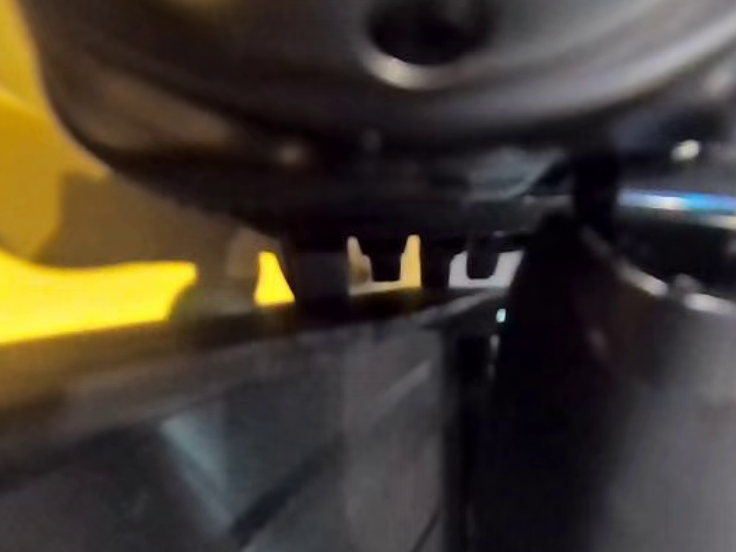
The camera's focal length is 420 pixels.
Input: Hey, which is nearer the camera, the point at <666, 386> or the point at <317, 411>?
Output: point at <666, 386>
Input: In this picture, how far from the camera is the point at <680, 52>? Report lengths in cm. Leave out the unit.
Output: 4.3
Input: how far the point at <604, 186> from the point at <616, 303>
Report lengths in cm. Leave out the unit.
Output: 2.8
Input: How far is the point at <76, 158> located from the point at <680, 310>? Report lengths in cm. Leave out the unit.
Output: 8.0
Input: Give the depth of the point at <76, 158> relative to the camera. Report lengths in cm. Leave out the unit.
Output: 6.7
